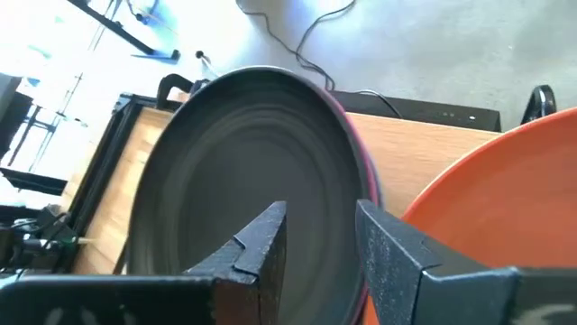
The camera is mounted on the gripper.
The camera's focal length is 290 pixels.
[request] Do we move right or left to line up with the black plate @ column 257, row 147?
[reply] Left.
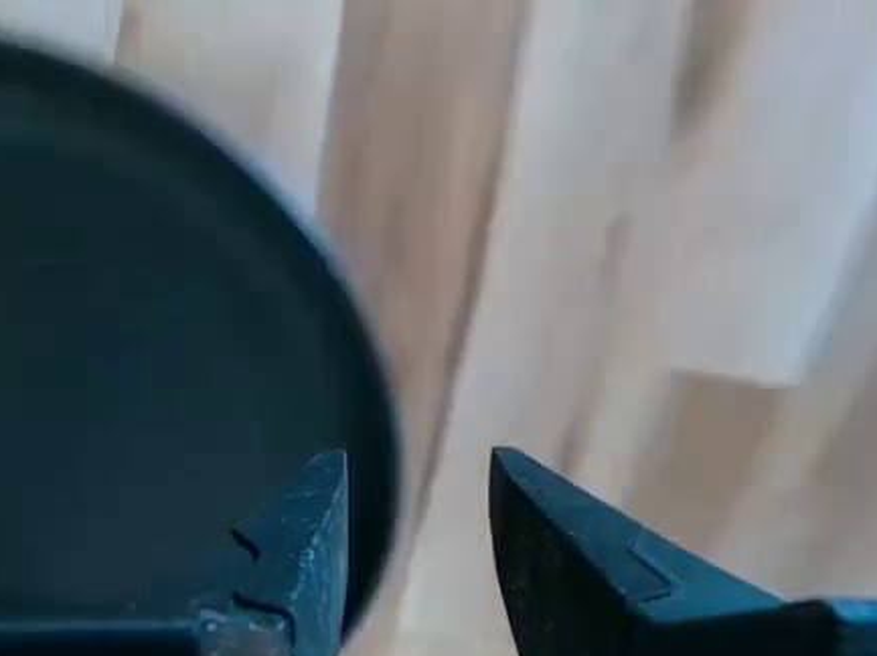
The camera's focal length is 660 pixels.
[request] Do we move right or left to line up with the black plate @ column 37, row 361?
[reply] Left.
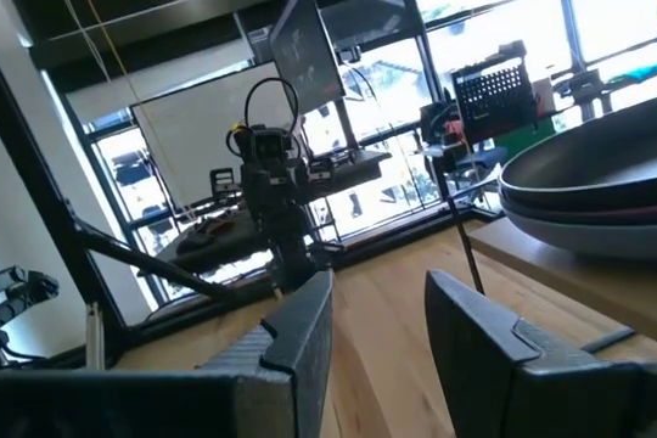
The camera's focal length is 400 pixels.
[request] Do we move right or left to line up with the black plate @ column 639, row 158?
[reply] Right.
